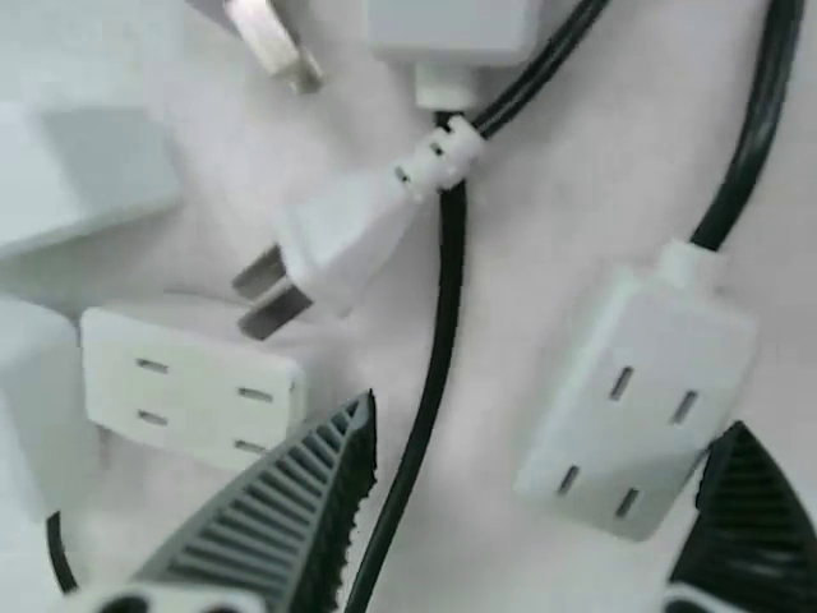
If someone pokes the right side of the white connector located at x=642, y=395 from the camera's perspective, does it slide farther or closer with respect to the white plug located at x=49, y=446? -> closer
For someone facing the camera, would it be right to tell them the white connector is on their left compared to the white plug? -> yes
